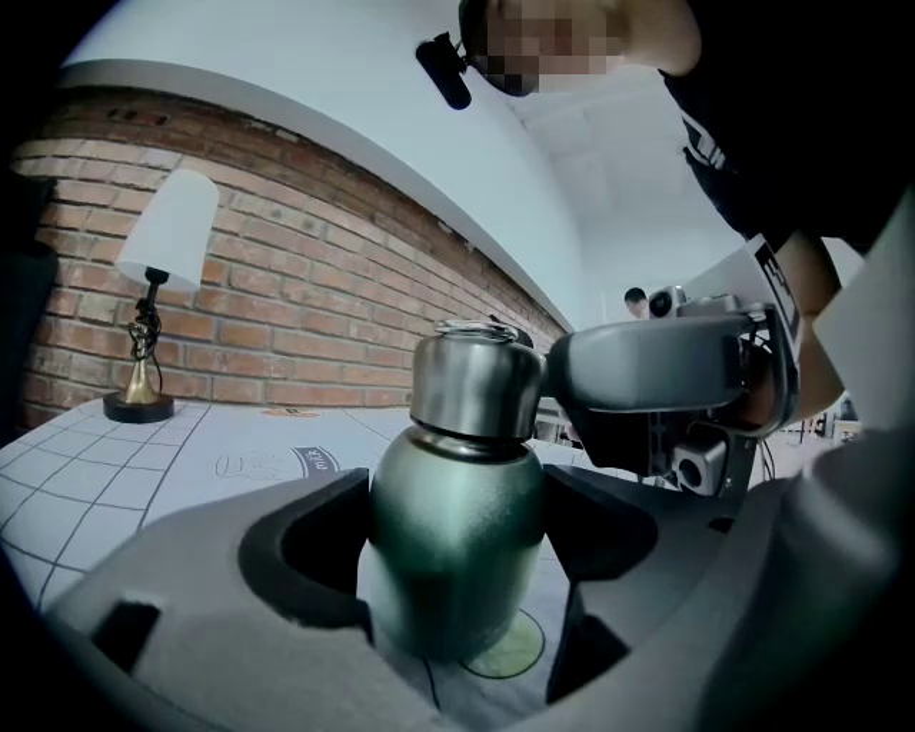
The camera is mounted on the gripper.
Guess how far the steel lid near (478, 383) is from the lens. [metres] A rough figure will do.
0.07 metres
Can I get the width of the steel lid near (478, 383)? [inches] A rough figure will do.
2 inches
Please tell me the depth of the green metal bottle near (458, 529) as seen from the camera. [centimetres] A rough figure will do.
6 centimetres
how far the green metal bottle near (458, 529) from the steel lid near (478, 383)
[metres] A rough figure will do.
0.05 metres
